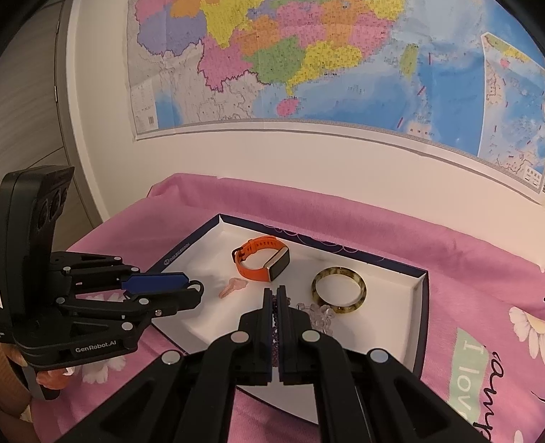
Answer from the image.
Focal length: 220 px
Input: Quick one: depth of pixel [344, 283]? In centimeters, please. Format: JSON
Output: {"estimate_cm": 23.4}
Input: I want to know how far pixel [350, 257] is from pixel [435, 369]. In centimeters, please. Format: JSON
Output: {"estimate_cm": 16.3}
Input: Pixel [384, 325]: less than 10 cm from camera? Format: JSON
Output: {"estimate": false}
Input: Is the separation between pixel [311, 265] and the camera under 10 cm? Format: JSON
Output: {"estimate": false}
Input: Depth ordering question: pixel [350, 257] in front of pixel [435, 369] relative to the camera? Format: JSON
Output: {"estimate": false}
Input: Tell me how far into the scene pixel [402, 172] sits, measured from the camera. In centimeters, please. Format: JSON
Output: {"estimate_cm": 25.6}
